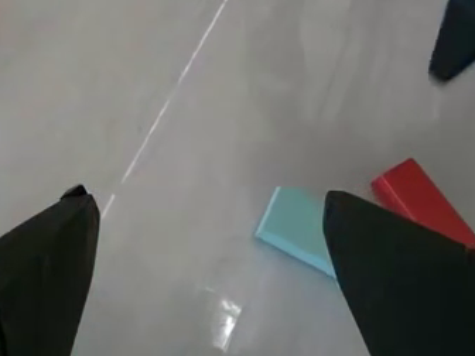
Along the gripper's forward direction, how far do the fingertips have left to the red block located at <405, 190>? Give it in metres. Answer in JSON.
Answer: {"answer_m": 0.119}
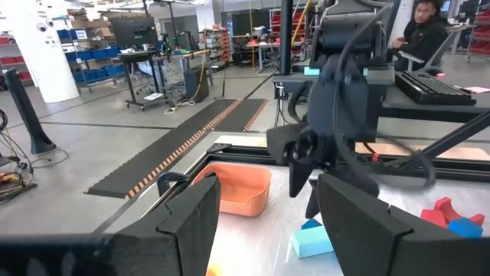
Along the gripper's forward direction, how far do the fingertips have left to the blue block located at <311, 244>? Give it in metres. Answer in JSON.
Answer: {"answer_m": 0.212}
